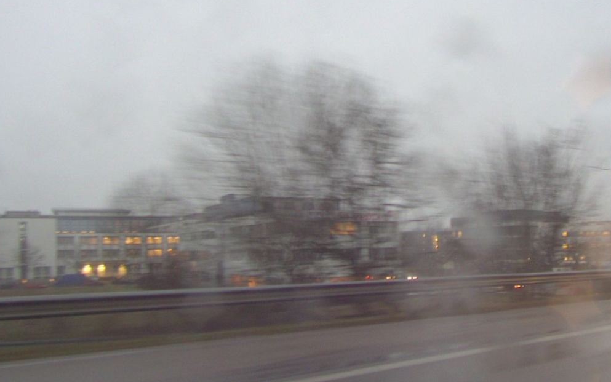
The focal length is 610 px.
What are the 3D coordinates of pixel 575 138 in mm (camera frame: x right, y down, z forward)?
(10798, -2021, 24204)

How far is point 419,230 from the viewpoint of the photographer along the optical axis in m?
23.1

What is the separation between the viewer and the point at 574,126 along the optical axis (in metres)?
24.2

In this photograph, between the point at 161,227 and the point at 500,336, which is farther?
the point at 161,227

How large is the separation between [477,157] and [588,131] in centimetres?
570

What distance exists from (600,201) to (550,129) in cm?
620

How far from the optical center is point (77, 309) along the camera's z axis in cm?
904

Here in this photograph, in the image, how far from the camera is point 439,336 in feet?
31.7

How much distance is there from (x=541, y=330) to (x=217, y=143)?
42.4ft

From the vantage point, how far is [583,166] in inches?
935

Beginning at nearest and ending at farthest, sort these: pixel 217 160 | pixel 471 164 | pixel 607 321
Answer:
pixel 607 321 → pixel 217 160 → pixel 471 164

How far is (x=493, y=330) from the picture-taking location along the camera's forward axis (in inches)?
404

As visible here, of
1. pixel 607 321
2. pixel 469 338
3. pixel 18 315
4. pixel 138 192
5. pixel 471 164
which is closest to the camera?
pixel 18 315

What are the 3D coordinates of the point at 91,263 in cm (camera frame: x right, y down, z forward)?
(-1160, 385, 3361)

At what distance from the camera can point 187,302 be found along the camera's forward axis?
10.1 m

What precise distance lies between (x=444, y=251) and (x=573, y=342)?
20524 mm

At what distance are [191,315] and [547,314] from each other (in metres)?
8.07

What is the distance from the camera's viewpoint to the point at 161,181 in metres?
36.0

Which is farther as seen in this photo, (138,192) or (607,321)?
(138,192)

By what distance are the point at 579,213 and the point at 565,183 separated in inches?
117

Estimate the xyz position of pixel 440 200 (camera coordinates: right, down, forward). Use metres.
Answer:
(5.79, 0.43, 25.98)

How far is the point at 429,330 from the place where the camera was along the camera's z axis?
34.2ft

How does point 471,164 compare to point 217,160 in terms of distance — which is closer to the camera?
point 217,160
